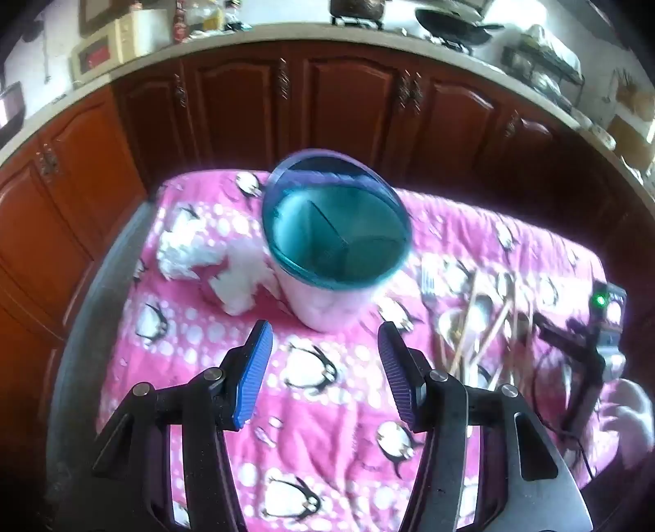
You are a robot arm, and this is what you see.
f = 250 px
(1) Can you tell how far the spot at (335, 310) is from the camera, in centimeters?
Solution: ~19.7 centimeters
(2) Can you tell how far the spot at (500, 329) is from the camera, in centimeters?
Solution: ~26.5 centimeters
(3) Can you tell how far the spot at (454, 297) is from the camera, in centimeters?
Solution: ~29.2 centimeters
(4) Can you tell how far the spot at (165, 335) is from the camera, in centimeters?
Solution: ~23.3 centimeters
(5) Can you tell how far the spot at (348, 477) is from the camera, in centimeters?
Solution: ~16.8 centimeters
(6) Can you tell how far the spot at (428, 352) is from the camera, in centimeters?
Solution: ~24.7 centimeters
